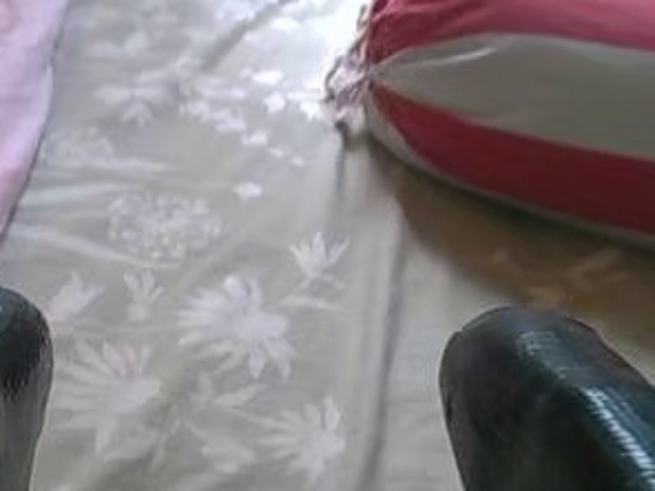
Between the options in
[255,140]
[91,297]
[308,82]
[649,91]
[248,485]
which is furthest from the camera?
[308,82]

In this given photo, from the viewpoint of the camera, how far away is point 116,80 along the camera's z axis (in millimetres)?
790

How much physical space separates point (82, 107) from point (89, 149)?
0.199ft

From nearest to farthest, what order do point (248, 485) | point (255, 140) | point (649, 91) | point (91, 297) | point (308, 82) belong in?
point (248, 485)
point (91, 297)
point (649, 91)
point (255, 140)
point (308, 82)

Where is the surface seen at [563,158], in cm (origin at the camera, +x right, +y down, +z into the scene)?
(17.1, -6.4, 70.0)

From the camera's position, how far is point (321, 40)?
94.2 centimetres

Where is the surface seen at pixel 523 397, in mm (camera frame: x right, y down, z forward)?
(18, 14, 86)

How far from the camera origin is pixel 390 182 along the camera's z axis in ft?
2.51

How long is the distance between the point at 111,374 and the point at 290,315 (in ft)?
0.45

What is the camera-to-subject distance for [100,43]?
0.84 m

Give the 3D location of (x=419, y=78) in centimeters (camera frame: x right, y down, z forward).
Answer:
(6.8, -12.9, 71.9)

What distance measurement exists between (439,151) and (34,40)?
13.63 inches

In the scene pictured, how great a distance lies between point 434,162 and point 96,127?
27.8 cm

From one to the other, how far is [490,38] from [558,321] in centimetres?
62.2

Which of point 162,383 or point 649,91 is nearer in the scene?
point 162,383

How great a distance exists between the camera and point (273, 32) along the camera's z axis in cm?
93.4

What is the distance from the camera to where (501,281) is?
69.7 centimetres

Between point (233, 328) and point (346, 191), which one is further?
point (346, 191)

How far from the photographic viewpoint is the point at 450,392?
0.349 feet

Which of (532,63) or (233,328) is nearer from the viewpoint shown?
(233,328)

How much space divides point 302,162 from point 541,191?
0.19 metres

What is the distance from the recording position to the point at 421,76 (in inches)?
28.24

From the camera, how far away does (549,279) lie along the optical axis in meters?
0.71
